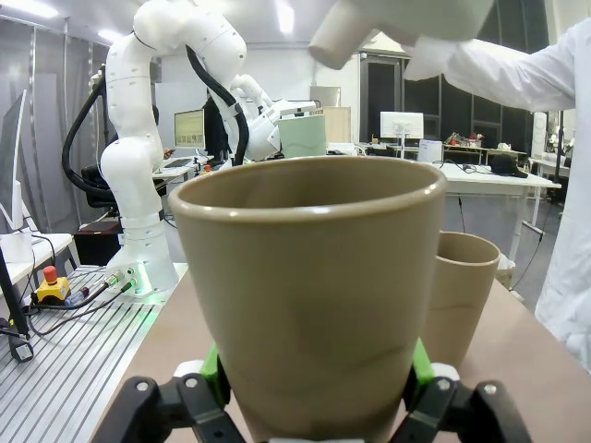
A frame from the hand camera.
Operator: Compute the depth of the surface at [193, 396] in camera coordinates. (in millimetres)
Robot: 88 mm
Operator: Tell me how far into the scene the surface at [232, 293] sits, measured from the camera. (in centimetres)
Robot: 7.2 cm
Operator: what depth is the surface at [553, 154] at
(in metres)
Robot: 3.299 m
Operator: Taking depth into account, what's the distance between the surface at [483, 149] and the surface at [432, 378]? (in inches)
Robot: 292.4 in
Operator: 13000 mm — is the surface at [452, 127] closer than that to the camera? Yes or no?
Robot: Yes
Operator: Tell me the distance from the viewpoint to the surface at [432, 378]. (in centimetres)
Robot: 9.4 cm
